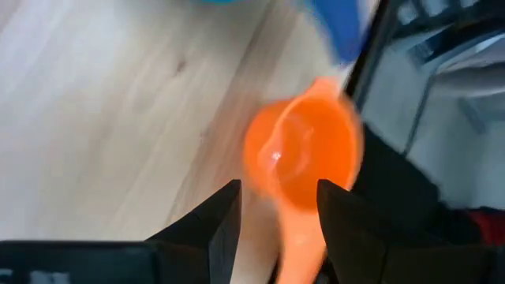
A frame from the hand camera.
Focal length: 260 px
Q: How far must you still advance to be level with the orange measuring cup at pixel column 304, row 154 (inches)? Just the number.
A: 3
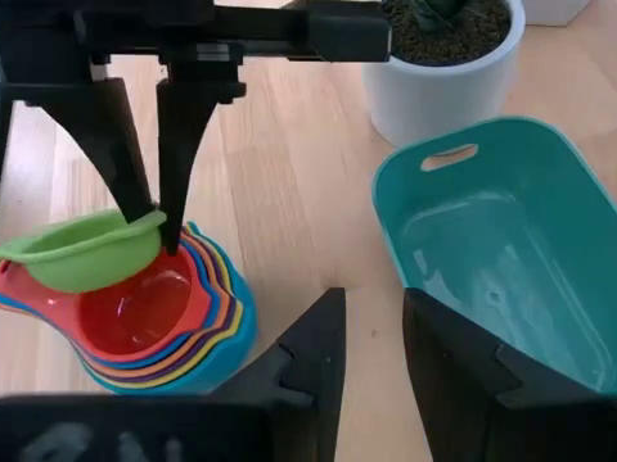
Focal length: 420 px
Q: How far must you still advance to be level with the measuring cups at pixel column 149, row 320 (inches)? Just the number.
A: 3
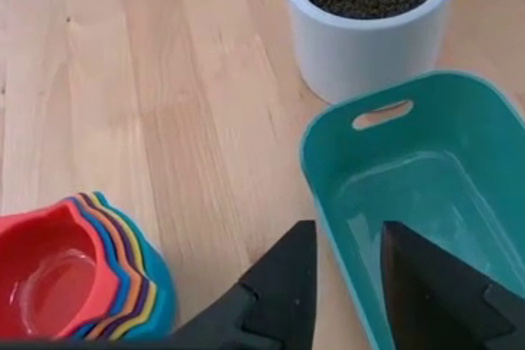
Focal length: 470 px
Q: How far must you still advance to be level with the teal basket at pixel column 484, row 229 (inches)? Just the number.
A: 5
